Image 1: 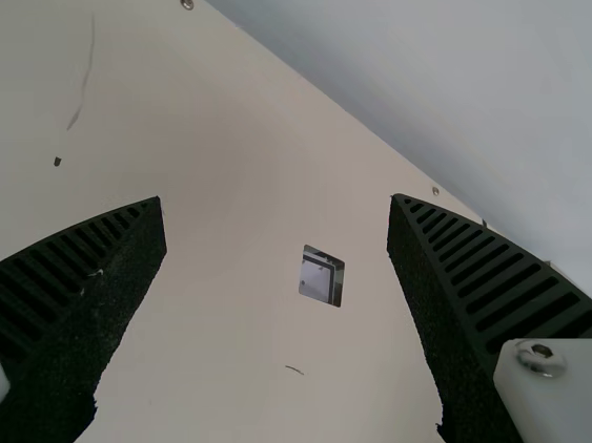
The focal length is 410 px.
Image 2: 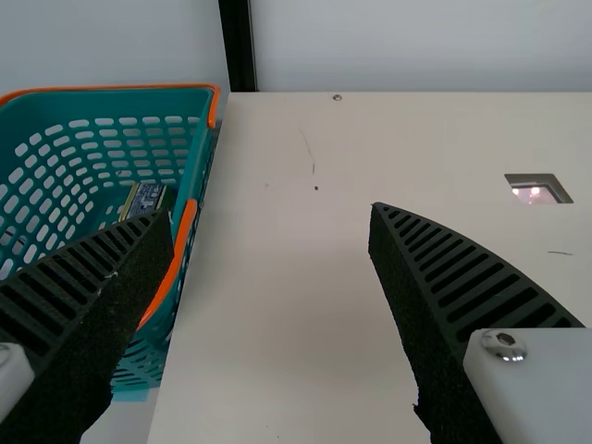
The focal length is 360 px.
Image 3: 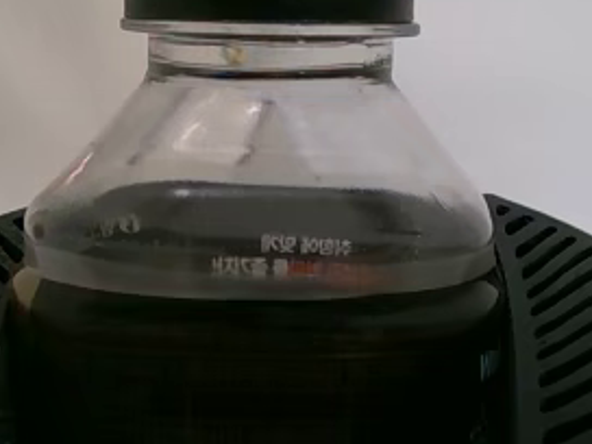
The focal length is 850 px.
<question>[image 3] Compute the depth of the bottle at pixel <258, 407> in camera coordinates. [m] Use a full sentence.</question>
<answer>The bottle at pixel <258, 407> appears at a camera distance of 0.089 m.</answer>
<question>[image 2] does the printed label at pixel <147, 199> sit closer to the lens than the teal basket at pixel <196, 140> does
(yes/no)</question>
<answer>No</answer>
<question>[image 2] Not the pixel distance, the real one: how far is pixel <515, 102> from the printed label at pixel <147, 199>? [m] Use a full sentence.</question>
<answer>Taking depth into account, pixel <515, 102> and the printed label at pixel <147, 199> are 0.586 m apart.</answer>
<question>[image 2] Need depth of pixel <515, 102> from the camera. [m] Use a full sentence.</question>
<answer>The distance between the camera and pixel <515, 102> comes out to 0.561 m.</answer>
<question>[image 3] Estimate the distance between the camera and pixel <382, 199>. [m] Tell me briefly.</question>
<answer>The depth at pixel <382, 199> is 0.096 m.</answer>
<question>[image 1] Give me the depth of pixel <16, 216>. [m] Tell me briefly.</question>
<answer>Looking through the camera, pixel <16, 216> is about 0.261 m away.</answer>
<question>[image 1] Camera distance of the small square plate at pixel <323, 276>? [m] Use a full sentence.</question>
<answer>The small square plate at pixel <323, 276> has a depth from the camera of 0.438 m.</answer>
